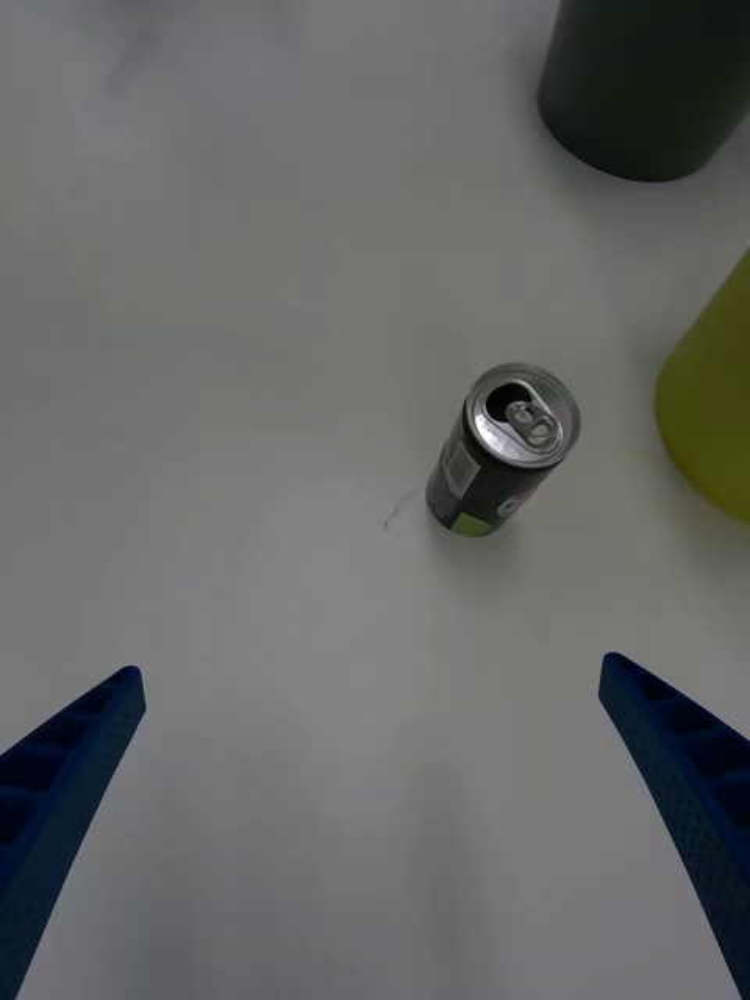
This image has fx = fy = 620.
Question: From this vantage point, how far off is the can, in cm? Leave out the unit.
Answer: 26.5

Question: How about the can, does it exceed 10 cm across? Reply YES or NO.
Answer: NO

